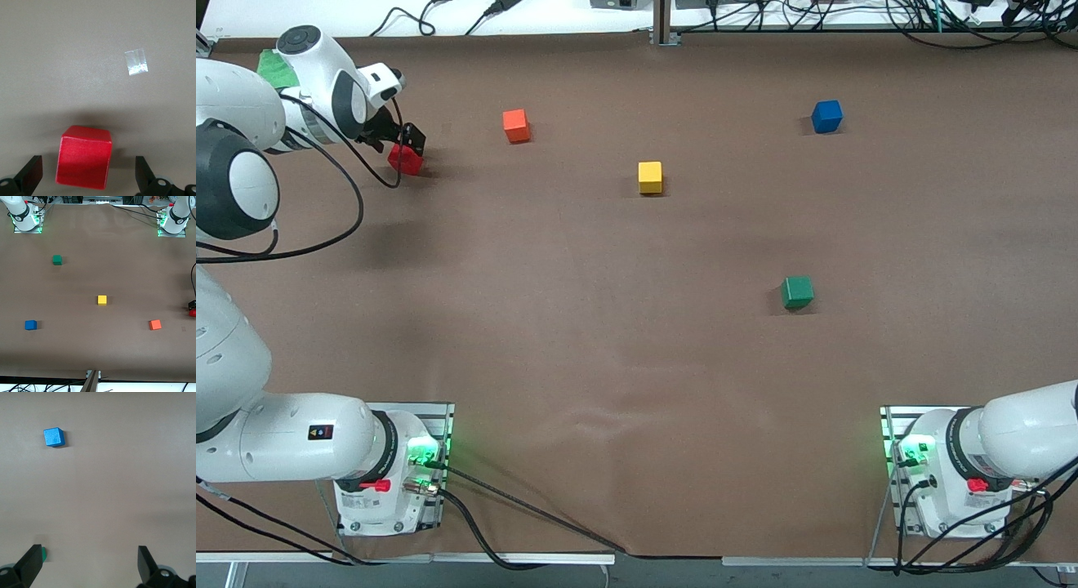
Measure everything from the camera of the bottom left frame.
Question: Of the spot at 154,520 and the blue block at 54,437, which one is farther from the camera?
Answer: the spot at 154,520

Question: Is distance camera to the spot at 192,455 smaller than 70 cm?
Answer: yes

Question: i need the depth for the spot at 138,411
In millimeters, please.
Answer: approximately 526 mm

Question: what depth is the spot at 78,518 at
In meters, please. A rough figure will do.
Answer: approximately 0.61 m

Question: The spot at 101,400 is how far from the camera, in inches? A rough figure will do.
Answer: approximately 21 in

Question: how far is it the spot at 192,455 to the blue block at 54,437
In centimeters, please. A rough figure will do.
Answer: approximately 46 cm

